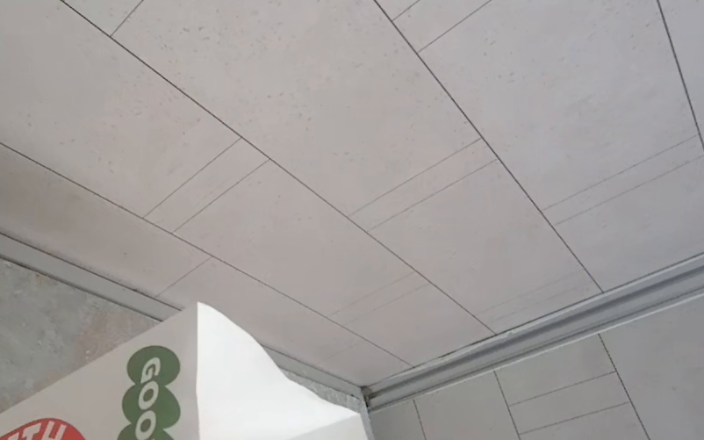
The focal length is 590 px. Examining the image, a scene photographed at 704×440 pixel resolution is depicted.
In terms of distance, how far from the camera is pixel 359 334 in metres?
0.814

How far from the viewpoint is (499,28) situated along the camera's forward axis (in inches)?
18.56

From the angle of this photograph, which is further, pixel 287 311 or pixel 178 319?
pixel 287 311

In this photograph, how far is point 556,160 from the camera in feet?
2.010

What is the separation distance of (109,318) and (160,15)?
0.268 m

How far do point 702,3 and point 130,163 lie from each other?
0.419m

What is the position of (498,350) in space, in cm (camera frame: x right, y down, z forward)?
(18.9, 17.7, 90.1)

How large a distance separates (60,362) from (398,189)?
0.340m

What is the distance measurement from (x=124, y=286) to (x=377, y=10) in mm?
332

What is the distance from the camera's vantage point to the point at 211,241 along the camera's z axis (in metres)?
0.570

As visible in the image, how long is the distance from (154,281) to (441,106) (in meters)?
0.315

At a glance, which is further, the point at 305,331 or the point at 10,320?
the point at 305,331

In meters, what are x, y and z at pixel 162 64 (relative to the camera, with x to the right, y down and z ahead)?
(-0.132, -0.101, 0.400)

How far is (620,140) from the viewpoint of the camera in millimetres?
615

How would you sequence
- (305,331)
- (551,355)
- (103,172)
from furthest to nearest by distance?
(551,355), (305,331), (103,172)

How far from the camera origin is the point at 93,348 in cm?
47.3

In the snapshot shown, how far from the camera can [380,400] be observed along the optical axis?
0.952 metres

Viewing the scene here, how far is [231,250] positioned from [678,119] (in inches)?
15.59

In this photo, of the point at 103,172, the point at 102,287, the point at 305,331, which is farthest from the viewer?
the point at 305,331

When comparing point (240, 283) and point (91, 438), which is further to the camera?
point (240, 283)

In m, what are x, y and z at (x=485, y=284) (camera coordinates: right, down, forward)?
(0.148, 0.079, 0.779)

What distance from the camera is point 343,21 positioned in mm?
423

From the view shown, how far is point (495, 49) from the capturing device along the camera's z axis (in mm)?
486
